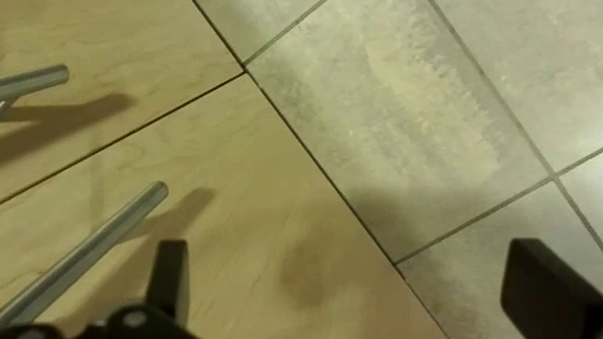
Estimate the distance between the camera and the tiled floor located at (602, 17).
28.3 inches
